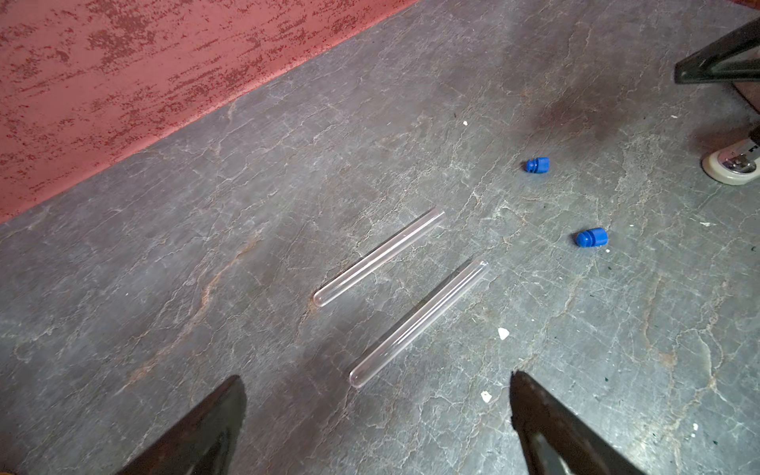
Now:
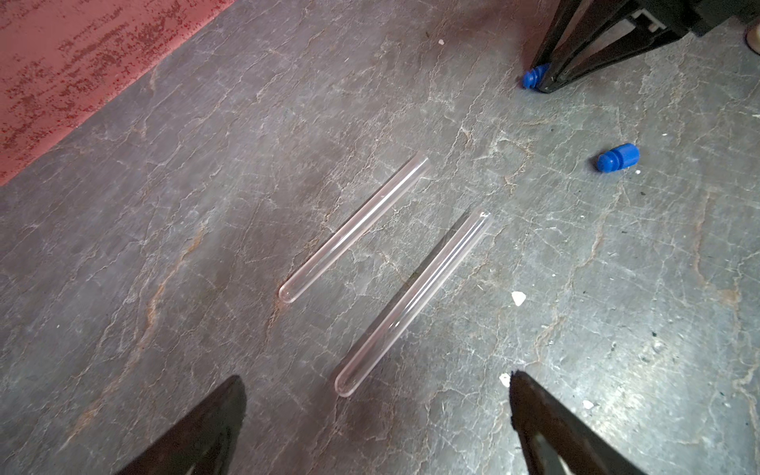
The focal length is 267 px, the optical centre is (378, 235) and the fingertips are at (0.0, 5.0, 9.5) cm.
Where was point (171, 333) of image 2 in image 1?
[219, 315]
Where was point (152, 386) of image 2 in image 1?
[198, 355]
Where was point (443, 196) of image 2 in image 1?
[453, 243]
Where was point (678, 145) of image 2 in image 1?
[641, 235]
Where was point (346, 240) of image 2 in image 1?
[371, 264]
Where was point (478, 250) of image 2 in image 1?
[475, 290]
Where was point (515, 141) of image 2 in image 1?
[515, 210]
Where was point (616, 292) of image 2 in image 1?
[580, 341]
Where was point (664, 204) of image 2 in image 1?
[625, 279]
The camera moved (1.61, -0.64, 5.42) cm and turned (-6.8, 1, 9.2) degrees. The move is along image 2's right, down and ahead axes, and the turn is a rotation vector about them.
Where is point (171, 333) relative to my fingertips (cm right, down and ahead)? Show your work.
Same point in image 1: (219, 315)
Lens distortion: small
Corrected for the turn = (219, 315) rotated by (6.8, -1, -9.2) degrees = (230, 306)
Shift in x = 230 - 171 = 59 px
Pixels from centre = 230 - 378 = -148 px
Depth = (focal length × move right - pixels from centre × move ahead) / shift = (267 × 1.61 - (-148) × 5.42) / 59 = (429.87 - (-802.16)) / 59 = 1232.03 / 59 = 20.9 cm
Right of the camera ≈ -16.4 cm
Down from the camera ≈ 7.2 cm
From the fingertips = (right, down, depth) - fingertips = (-16.4, 7.2, 20.9) - (0.0, 5.0, 9.5) = (-16.4, 2.2, 11.4) cm
Between the fingers? no
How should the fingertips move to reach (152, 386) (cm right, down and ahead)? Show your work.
Same point in image 1: (198, 355)
Lens distortion: small
Corrected for the turn = (198, 355) rotated by (6.8, -1, -9.2) degrees = (219, 346)
Shift in x = 219 - 152 = 67 px
Pixels from centre = 219 - 378 = -159 px
Depth = (focal length × move right - pixels from centre × move ahead) / shift = (267 × 1.61 - (-159) × 5.42) / 67 = (429.87 - (-861.78)) / 67 = 1291.65 / 67 = 19.3 cm
Right of the camera ≈ -16.5 cm
Down from the camera ≈ 10.2 cm
From the fingertips = (right, down, depth) - fingertips = (-16.5, 10.2, 19.3) - (0.0, 5.0, 9.5) = (-16.5, 5.2, 9.8) cm
Between the fingers? no
